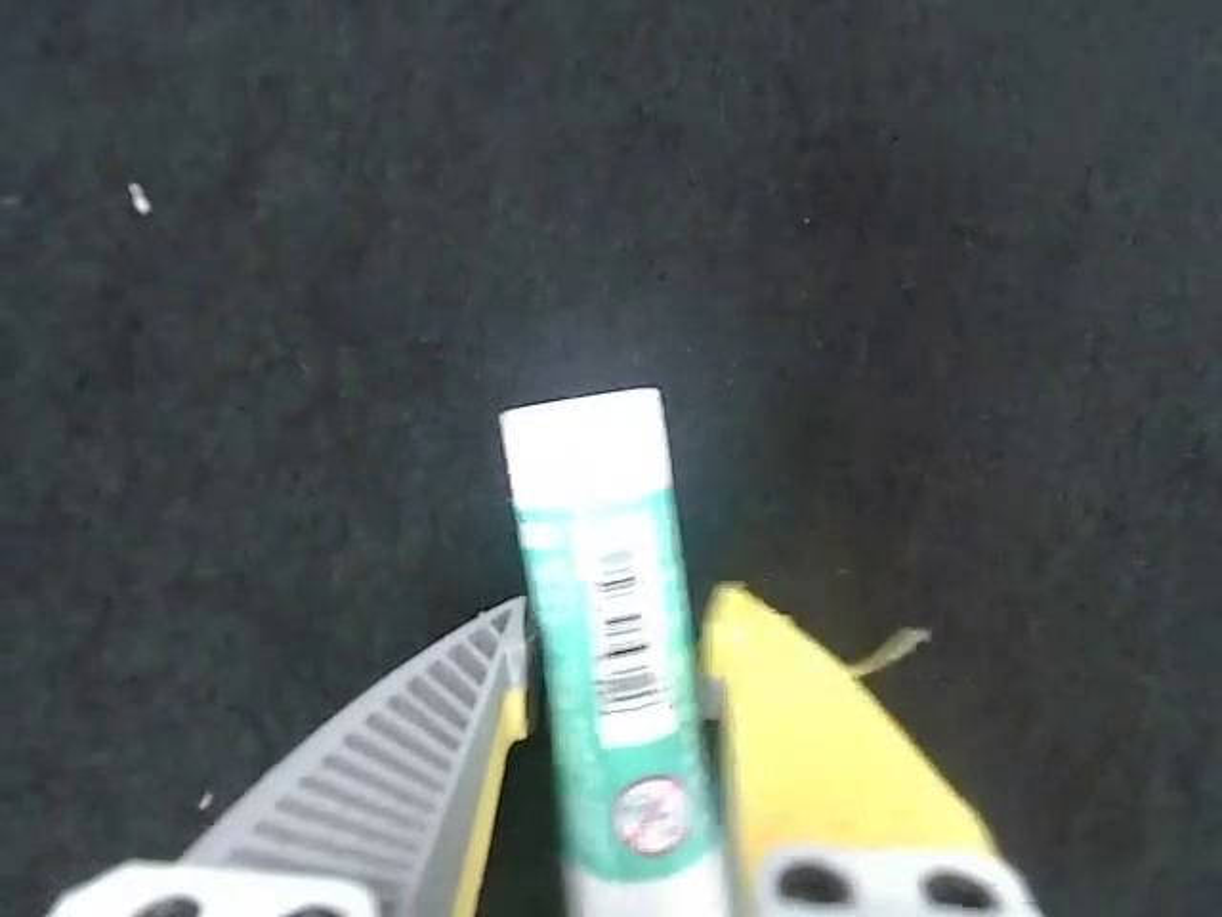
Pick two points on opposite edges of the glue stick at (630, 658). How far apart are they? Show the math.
True size ~ 2.2 cm
Opposite edges: (544, 671), (692, 650)
Size in pixels = sqrt((692 - 544)**2 + (671 - 650)**2) = 149 px
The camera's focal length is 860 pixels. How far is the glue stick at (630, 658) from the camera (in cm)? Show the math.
Depth = focal length * true size / size in pixels = 860 * 2.2 / 149 = 12.7 cm
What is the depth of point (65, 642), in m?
0.138
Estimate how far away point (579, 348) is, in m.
0.168
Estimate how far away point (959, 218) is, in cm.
19.3
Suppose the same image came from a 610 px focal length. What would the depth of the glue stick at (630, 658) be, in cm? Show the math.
Depth = focal length * true size / size in pixels = 610 * 2.2 / 149 = 9.0 cm
